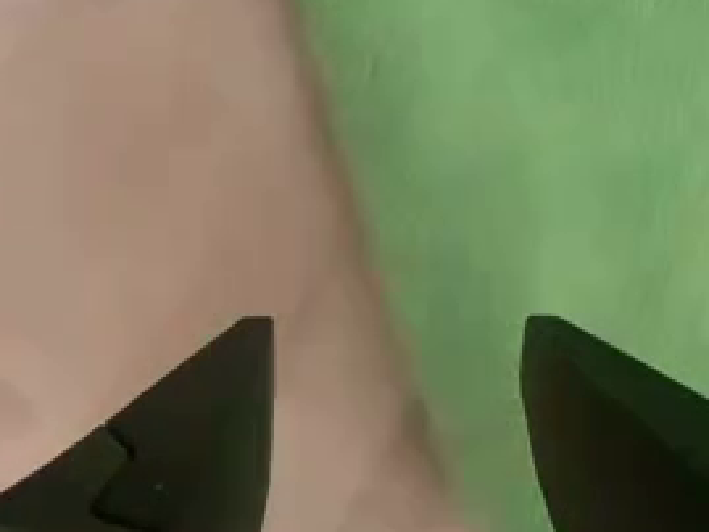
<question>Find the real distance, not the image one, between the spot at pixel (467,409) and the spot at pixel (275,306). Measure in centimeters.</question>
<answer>Estimated: 3.8 cm.</answer>
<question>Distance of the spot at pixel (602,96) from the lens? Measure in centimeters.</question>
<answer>I'd estimate 14.8 cm.</answer>
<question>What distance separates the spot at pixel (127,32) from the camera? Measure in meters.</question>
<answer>That's 0.135 m.</answer>
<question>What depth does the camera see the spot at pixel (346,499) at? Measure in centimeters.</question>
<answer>The camera is 15.3 cm from the spot at pixel (346,499).</answer>
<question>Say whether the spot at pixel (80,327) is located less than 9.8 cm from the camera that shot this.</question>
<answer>No.</answer>
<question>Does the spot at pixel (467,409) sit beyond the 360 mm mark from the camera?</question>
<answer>No.</answer>
